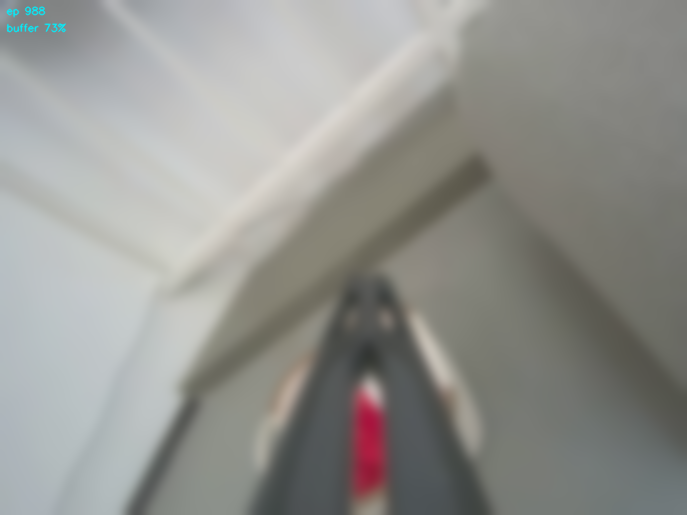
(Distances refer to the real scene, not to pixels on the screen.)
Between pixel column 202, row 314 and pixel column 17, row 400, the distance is 40.5 centimeters.
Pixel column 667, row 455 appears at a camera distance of 31.9 centimeters.
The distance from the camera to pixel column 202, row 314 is 95.4 centimeters.
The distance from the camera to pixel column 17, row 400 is 70.8 centimeters.
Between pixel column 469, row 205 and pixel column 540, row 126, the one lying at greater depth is pixel column 469, row 205.
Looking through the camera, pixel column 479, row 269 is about 58.3 centimeters away.
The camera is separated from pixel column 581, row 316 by 43.6 centimeters.
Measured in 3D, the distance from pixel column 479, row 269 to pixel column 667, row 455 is 33.0 centimeters.
